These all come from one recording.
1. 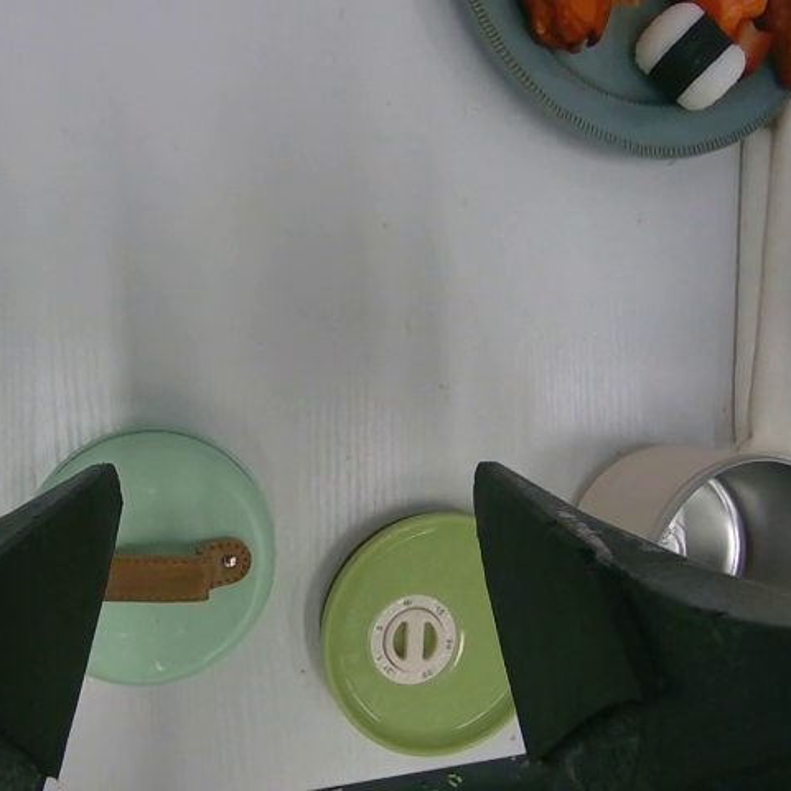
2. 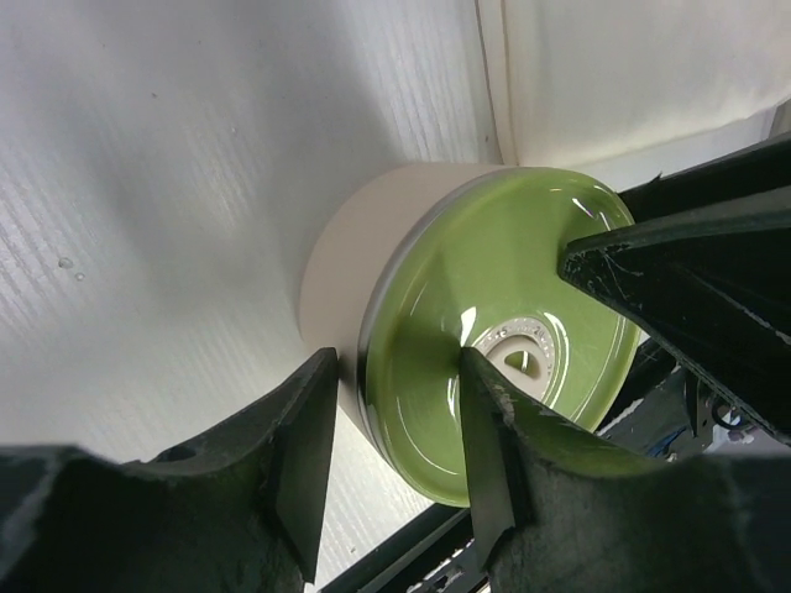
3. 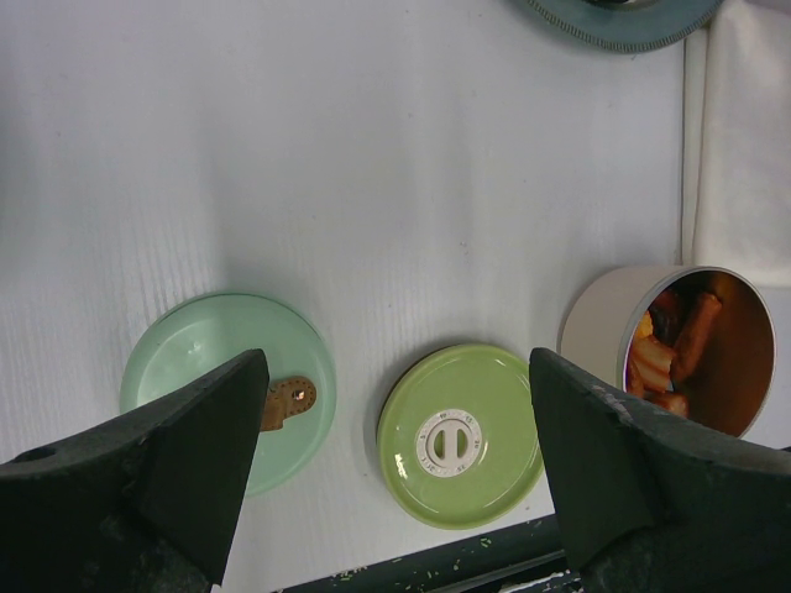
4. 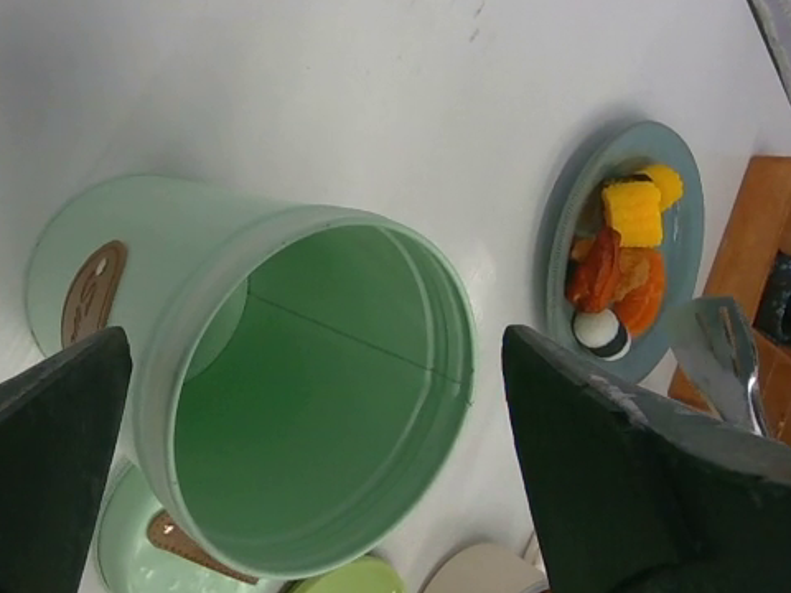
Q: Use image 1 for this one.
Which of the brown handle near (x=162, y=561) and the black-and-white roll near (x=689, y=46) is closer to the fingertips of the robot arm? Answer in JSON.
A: {"value": "brown handle"}
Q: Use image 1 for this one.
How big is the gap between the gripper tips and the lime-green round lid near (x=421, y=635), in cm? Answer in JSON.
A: {"value_cm": 18.9}
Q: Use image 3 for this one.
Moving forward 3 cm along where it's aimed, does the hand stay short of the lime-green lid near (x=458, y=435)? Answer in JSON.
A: {"value": true}
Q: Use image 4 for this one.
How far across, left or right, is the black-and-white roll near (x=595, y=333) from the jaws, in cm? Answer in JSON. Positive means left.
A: {"left_cm": -20.8}
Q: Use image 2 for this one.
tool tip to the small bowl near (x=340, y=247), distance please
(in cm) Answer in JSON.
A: {"value_cm": 4.2}
